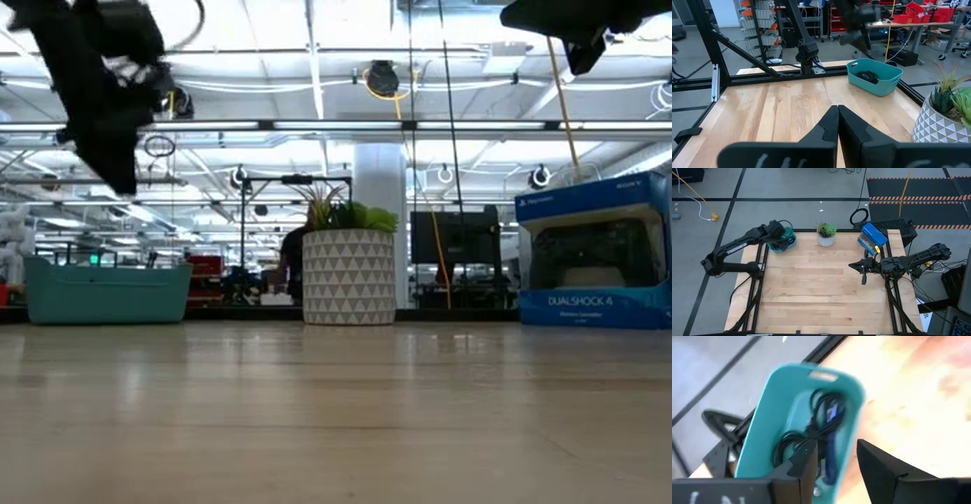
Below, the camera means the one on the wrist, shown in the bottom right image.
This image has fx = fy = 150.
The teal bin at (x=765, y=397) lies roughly 179 millimetres from the fingertips.
